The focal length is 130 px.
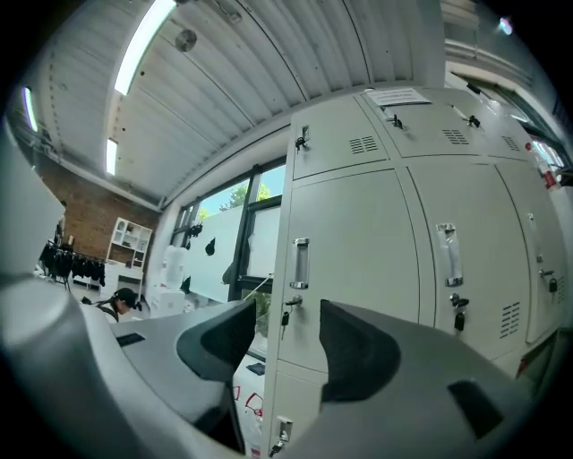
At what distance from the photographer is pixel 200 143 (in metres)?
1.744

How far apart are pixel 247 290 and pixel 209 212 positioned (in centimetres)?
166.0

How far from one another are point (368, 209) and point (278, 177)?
1.548 m

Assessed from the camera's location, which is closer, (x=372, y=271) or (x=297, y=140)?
(x=372, y=271)

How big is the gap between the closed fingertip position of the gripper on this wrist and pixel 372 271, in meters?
0.195

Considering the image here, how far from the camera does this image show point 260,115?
54.37 inches

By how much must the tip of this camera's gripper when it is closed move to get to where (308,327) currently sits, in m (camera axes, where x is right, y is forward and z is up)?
(0.049, 0.127, -0.133)

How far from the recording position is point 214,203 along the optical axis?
7.386 ft

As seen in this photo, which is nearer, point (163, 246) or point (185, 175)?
point (185, 175)

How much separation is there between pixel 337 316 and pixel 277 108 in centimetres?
198.3

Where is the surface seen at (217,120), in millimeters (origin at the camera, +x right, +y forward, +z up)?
(-943, 1405, 1521)

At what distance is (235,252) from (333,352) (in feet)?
4.798

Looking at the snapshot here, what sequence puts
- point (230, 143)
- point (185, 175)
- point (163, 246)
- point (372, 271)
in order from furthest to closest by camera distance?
point (163, 246) > point (185, 175) > point (230, 143) > point (372, 271)

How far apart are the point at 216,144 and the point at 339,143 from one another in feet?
7.391

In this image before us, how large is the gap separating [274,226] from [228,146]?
4.815 ft

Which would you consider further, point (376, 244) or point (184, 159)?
point (184, 159)

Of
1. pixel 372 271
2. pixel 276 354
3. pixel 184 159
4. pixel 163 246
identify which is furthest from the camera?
pixel 163 246

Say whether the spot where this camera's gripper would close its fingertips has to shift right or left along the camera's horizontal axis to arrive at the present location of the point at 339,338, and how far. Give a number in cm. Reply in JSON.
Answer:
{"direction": "right", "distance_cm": 4.0}

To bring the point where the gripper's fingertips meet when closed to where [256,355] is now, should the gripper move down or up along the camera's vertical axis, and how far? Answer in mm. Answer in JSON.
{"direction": "down", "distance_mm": 1054}

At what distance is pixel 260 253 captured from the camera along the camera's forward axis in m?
1.358

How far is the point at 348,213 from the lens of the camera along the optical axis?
27.1 cm

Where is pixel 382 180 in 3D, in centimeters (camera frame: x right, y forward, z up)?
(21.2, 25.3, 11.6)

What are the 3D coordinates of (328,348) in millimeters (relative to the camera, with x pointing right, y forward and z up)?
(30, 80, -85)

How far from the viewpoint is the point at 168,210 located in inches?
116.41

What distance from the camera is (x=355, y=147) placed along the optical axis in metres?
0.312

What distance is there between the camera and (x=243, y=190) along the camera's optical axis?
1.889 m

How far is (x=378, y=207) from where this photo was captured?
0.243 metres
